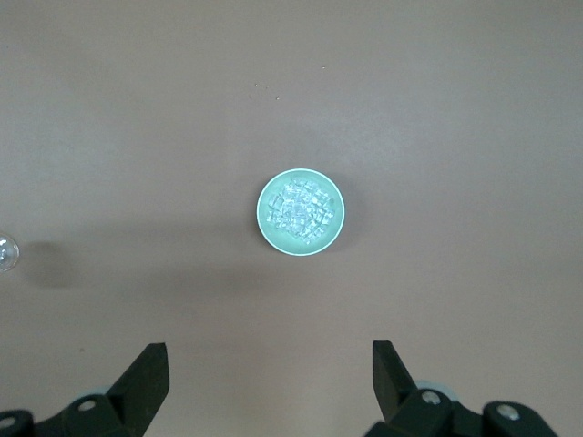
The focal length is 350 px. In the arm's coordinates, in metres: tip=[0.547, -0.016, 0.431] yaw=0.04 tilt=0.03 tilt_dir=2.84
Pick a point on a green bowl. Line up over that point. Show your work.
Green bowl: pixel (286, 243)
Spot straight below the gripper: (291, 229)
Error right in the picture ≈ -0.008 m
Error up in the picture ≈ -0.021 m
Picture right, in the arm's axes = (cos(yaw), sin(yaw)) = (cos(0.04), sin(0.04)) = (0.999, 0.040)
Picture up, in the arm's axes = (-sin(yaw), cos(yaw)) = (-0.040, 0.999)
Move = error right × picture right + error up × picture up = -0.008 × (0.999, 0.040) + (-0.021) × (-0.040, 0.999) = (-0.007, -0.021) m
New position = tip + move = (0.547, -0.016) + (-0.007, -0.021) = (0.540, -0.037) m
Distance to move = √((-0.007)² + (-0.021)²) = 0.022 m
Already lined up (within 0.02 m)? 0.022 ≥ 0.02, so no
